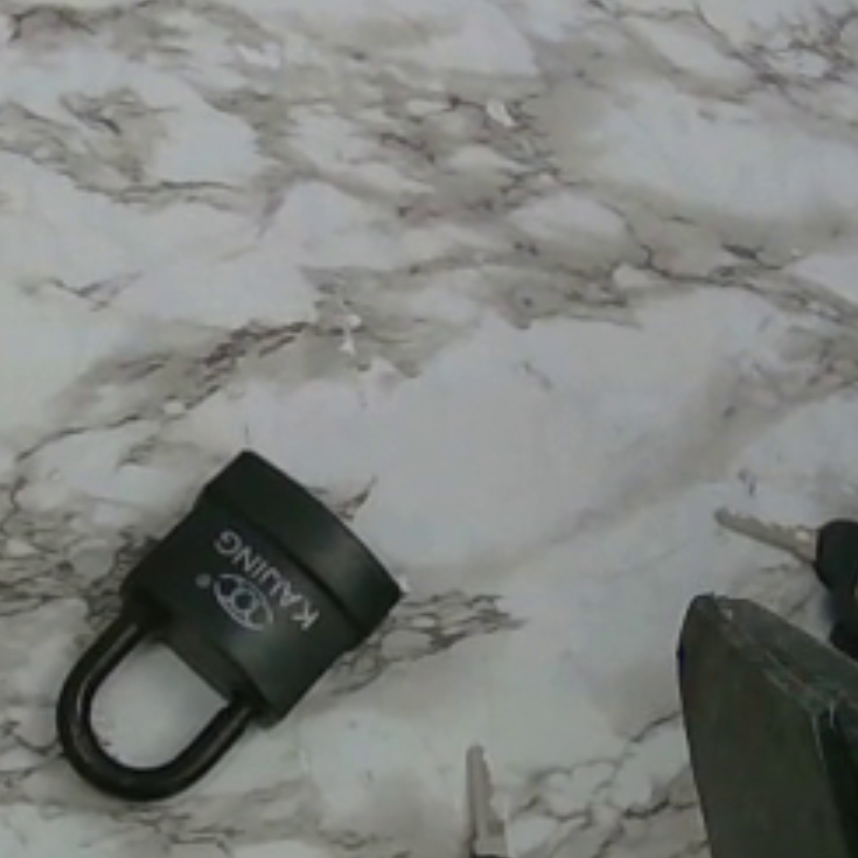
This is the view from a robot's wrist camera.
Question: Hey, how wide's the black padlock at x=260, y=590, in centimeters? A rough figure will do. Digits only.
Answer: 5

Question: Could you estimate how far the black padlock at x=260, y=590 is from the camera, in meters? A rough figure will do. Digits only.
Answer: 0.34

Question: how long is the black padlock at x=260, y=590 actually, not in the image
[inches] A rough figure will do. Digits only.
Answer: 3

